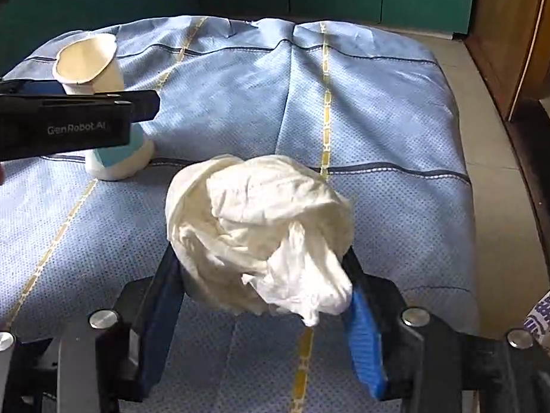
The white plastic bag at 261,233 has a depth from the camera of 10.1cm.
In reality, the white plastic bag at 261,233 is 5.3cm wide.
